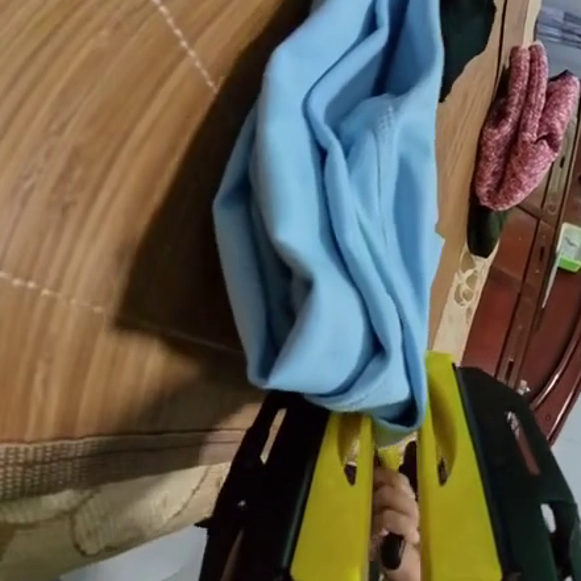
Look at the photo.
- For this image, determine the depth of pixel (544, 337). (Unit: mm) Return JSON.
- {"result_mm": 1409}
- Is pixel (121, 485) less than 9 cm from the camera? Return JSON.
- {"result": false}
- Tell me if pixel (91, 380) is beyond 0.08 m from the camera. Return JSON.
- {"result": true}
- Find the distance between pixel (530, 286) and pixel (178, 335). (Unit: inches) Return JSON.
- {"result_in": 64.3}
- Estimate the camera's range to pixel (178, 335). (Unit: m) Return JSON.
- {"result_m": 0.142}
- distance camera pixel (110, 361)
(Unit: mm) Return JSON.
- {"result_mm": 115}
